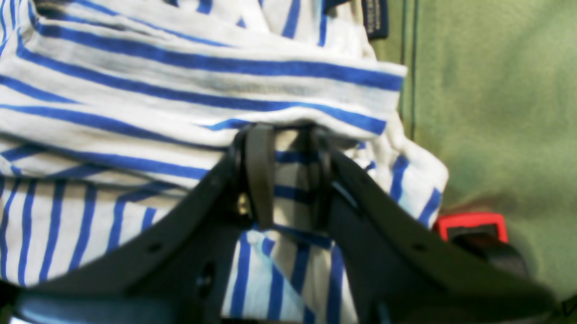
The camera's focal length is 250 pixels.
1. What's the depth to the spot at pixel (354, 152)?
0.110 meters
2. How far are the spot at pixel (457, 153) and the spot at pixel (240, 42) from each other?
0.116 meters
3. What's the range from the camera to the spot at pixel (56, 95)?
0.119 meters
